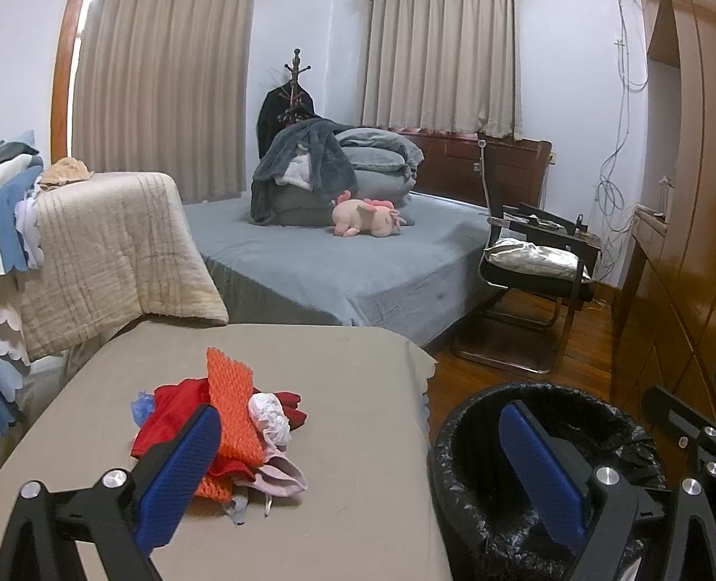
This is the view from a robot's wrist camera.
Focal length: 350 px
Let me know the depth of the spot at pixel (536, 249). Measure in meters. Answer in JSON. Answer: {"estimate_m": 1.36}
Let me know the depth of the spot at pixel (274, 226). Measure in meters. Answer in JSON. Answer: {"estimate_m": 1.65}
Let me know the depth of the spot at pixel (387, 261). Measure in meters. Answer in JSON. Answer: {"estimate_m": 1.15}
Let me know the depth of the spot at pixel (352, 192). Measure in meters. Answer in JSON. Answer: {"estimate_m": 1.58}
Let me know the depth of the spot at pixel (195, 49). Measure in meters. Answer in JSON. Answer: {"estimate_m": 1.97}
